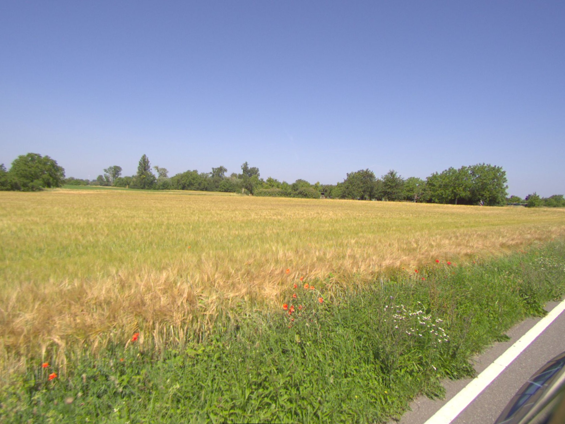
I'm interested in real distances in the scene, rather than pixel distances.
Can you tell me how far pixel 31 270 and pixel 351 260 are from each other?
6.06 meters

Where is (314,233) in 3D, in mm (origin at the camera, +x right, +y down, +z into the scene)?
(1276, 815, 14403)

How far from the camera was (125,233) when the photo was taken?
10.8 m

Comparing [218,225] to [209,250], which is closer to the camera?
[209,250]

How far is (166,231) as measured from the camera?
39.8ft

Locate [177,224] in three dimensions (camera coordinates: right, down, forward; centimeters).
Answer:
(-451, 53, 1468)

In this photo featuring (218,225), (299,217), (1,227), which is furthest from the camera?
(299,217)

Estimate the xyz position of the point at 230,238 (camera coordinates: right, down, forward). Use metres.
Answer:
(-1.70, 0.82, 11.26)

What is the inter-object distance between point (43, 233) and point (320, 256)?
896 cm

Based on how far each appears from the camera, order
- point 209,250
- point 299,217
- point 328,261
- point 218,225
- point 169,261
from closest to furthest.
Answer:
point 169,261
point 328,261
point 209,250
point 218,225
point 299,217

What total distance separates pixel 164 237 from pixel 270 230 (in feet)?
14.4

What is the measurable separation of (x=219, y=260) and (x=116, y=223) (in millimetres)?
8077

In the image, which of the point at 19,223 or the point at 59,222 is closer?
the point at 19,223

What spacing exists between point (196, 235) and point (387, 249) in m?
6.21

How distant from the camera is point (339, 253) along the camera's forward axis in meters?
8.68

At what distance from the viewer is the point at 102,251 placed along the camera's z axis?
8303mm

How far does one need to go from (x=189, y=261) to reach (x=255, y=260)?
129cm

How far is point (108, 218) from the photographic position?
15.7 m

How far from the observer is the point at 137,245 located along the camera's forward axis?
9209 mm

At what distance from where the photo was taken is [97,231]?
11456mm

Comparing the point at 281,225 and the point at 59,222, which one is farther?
the point at 281,225

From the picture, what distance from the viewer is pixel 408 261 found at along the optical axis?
7.43 m

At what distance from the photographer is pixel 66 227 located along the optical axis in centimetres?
1167
